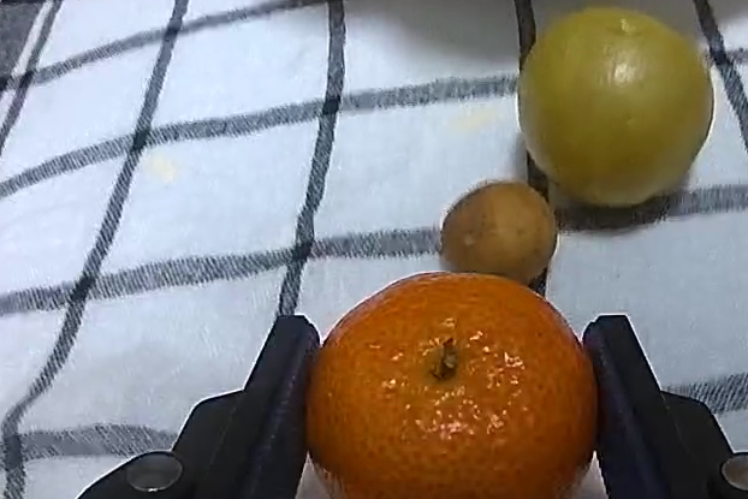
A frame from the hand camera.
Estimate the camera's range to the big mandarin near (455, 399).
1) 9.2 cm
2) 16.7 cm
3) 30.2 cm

1)

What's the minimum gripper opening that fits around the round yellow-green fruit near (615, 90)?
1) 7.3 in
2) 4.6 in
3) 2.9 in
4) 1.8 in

4)

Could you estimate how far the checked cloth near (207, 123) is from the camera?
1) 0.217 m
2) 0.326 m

1)

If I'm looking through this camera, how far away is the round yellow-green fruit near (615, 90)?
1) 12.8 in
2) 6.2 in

2)

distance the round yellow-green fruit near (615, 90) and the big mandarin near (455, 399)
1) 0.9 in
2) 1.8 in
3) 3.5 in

3)

